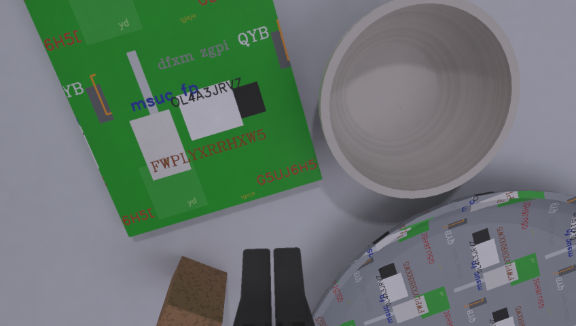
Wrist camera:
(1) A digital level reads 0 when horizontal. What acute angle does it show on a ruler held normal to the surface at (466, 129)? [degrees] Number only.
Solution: 21
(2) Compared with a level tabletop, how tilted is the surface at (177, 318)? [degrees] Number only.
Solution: 0
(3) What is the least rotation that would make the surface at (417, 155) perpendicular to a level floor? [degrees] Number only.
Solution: 31
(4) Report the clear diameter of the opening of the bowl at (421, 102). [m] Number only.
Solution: 0.095
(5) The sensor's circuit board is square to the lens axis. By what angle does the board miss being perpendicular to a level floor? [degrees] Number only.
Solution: 73
